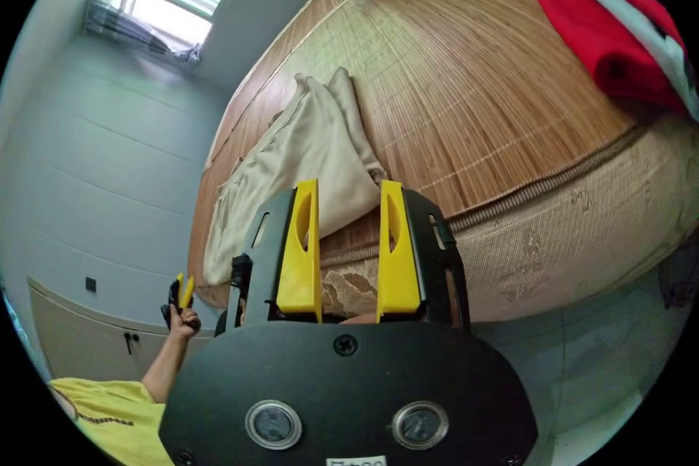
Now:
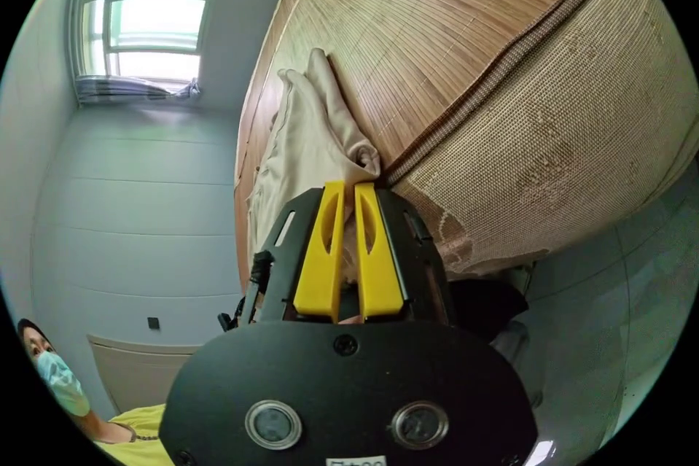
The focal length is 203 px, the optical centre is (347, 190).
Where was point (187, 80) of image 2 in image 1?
[191, 44]
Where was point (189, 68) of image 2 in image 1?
[197, 32]
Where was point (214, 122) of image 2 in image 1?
[202, 95]
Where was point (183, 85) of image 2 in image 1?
[185, 47]
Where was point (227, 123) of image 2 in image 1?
[214, 101]
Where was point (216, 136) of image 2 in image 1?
[199, 110]
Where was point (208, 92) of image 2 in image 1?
[206, 63]
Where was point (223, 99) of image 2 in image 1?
[218, 75]
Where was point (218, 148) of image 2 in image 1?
[197, 123]
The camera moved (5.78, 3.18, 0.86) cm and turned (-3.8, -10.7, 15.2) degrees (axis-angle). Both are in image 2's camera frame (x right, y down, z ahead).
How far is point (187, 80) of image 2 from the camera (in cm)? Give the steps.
Match in image 1: (191, 44)
Lens distortion: too large to triangulate
Depth ≈ 187.7 cm
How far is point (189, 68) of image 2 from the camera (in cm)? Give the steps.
Match in image 1: (197, 32)
Lens distortion: too large to triangulate
Depth ≈ 174.7 cm
